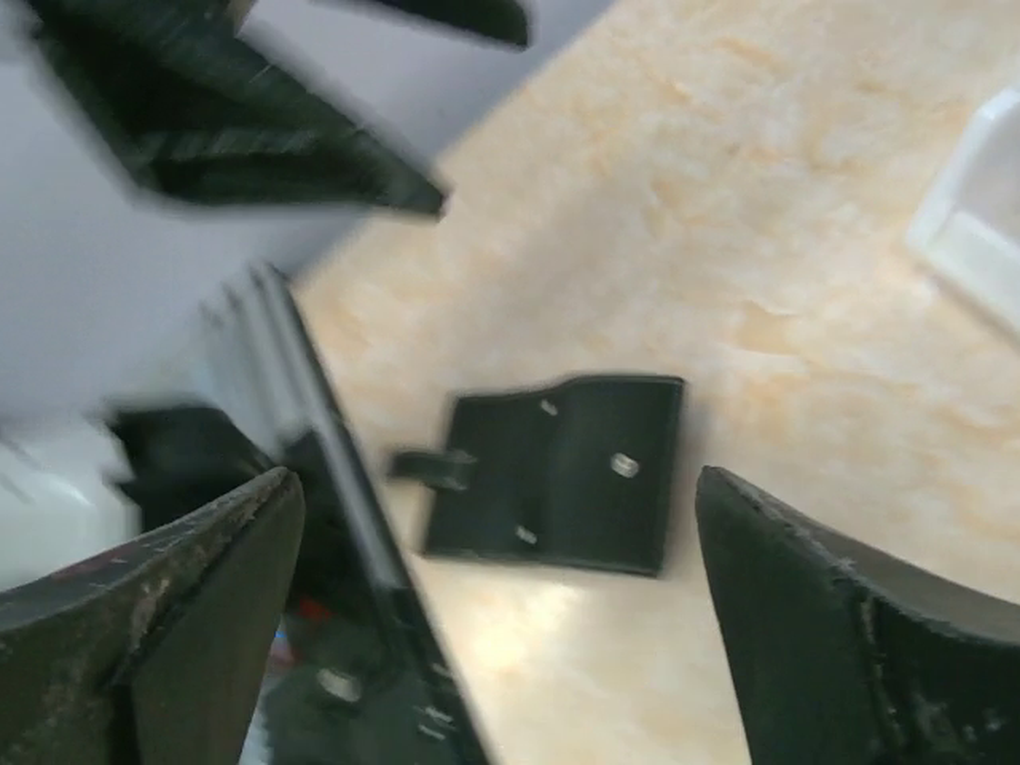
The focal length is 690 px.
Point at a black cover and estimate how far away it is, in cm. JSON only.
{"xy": [537, 502], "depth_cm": 36.3}
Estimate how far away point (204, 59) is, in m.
0.152
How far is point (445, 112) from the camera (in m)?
0.620
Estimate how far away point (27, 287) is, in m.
0.562
